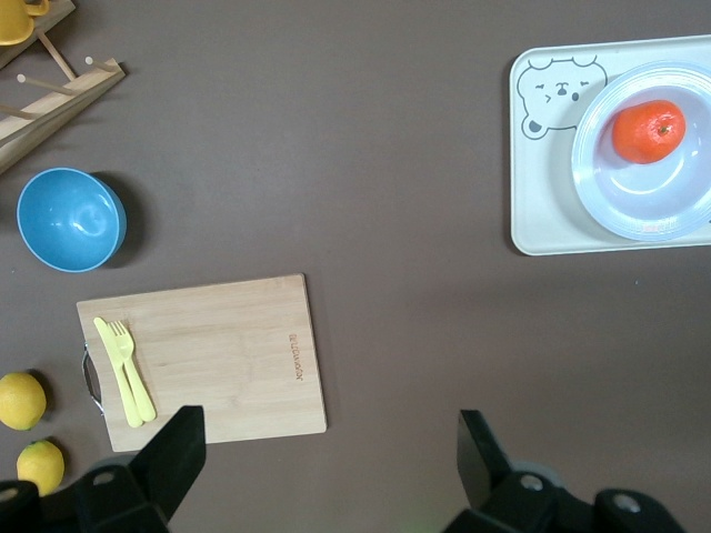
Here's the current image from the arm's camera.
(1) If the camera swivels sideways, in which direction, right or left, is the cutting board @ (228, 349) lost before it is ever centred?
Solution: Right
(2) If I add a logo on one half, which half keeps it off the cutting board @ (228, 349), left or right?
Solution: Right
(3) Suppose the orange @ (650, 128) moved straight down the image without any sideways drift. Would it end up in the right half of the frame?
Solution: Yes
